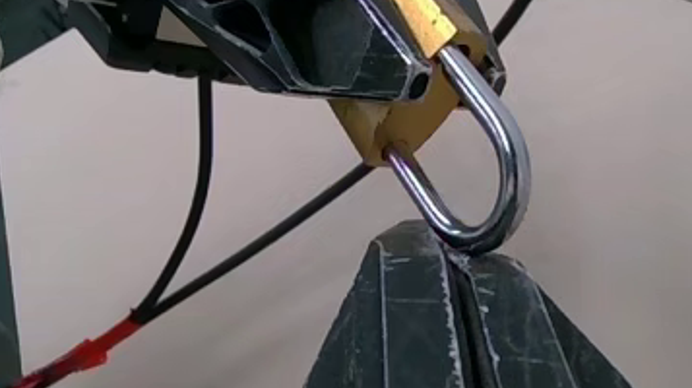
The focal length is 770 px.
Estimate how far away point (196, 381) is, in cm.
30.3
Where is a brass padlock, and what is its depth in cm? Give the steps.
Position in the image: (423, 45)
Opposite edges: (363, 157), (489, 45)
Size in the image = √((489 - 363)² + (157 - 45)²) = 169 px
Real size ≈ 2.1 cm
Distance = focal length · real size / size in the image = 770 · 2.1 / 169 = 9.6 cm
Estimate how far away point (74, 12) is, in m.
0.139
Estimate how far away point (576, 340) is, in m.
0.074
